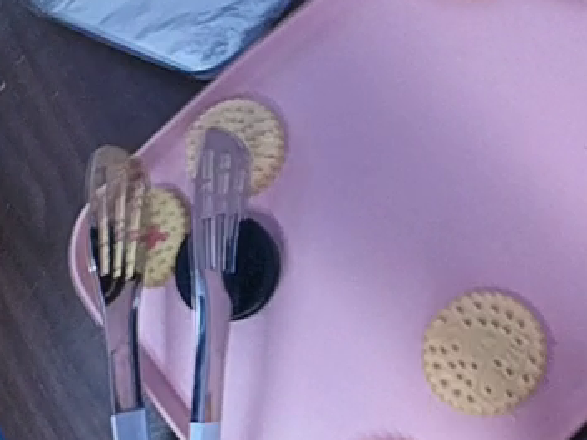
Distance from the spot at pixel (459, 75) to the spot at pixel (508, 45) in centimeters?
Approximately 2.9 cm

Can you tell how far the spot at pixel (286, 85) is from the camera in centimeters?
Approximately 26.5 cm

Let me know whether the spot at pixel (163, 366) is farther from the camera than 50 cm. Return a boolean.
False

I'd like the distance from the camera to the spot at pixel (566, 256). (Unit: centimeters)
Approximately 21.0 cm

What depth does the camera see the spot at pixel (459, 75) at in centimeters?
Approximately 24.4 cm

